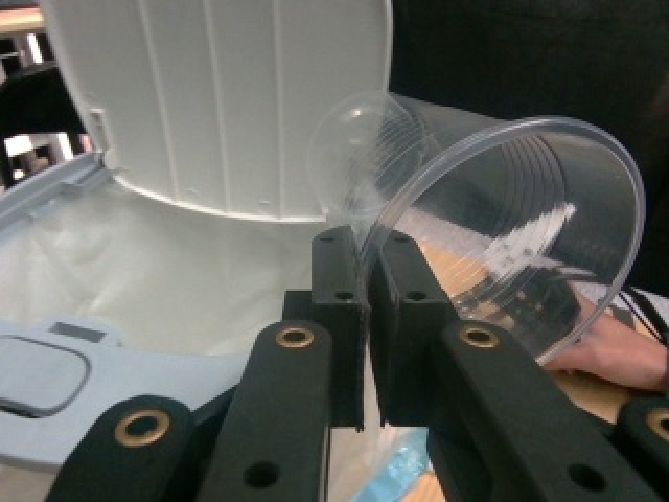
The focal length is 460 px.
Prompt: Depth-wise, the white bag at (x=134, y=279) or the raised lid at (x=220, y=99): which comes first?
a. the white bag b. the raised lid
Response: b. the raised lid

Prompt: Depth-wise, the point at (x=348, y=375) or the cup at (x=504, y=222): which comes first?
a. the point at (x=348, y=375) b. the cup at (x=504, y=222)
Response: a. the point at (x=348, y=375)

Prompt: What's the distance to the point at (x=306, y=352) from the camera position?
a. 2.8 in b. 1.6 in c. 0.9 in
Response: a. 2.8 in

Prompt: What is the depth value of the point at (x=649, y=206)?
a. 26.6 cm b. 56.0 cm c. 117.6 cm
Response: c. 117.6 cm

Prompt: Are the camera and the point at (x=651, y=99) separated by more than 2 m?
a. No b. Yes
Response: a. No

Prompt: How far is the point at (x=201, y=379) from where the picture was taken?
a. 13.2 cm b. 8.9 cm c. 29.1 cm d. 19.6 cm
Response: a. 13.2 cm

